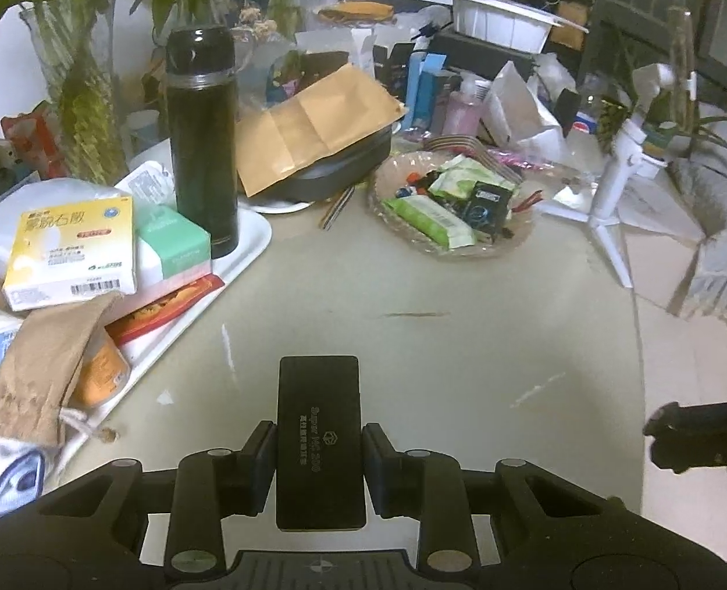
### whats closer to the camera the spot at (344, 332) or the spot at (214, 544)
The spot at (214, 544) is nearer the lens.

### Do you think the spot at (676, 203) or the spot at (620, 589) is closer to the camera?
The spot at (620, 589) is closer to the camera.

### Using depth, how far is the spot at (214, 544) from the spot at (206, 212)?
385 millimeters or so.

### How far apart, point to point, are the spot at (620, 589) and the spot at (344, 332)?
My estimate is 350 millimeters.

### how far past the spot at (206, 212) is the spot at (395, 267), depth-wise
About 67 millimeters.

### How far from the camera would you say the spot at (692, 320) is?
Approximately 1162 millimeters.

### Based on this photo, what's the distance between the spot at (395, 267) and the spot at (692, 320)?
It's about 1301 millimeters.

